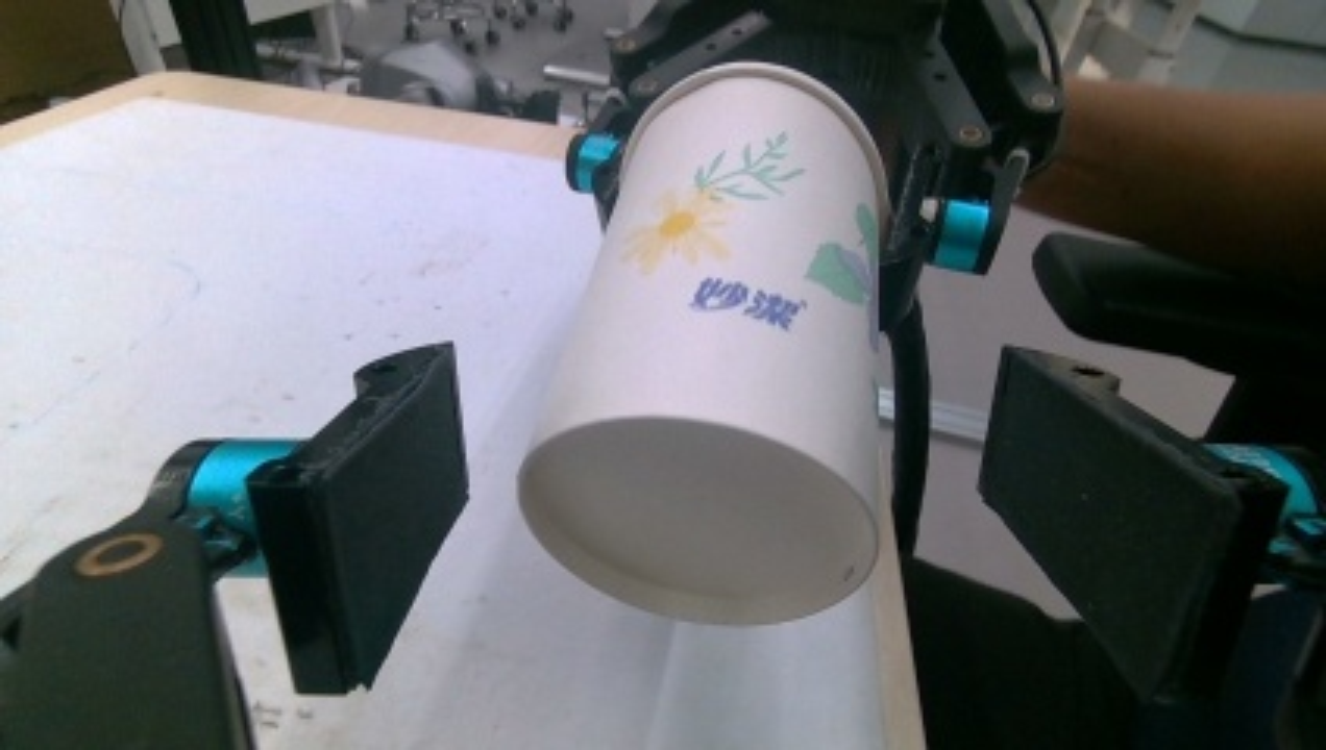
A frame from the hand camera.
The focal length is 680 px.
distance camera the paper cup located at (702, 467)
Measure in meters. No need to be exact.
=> Around 0.10 meters.
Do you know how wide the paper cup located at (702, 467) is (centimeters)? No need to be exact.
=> Somewhere near 5 centimeters.
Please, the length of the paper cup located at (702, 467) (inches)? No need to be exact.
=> It's about 4 inches long.
